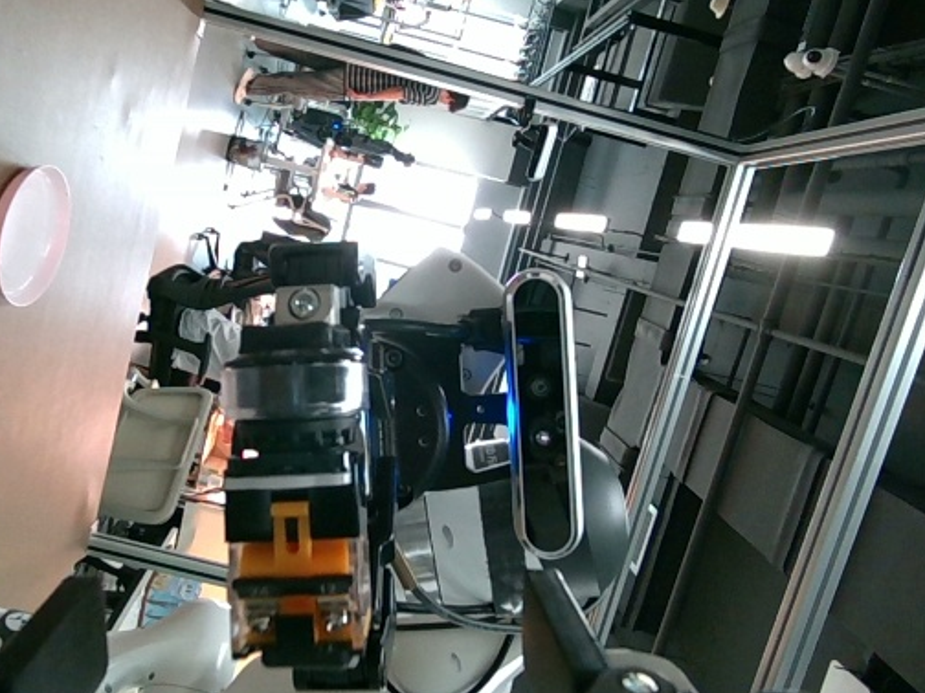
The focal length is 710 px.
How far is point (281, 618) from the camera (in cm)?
19.7
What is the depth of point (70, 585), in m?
0.142
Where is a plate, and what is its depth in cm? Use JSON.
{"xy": [33, 211], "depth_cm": 84.3}
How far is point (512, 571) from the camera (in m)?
0.309
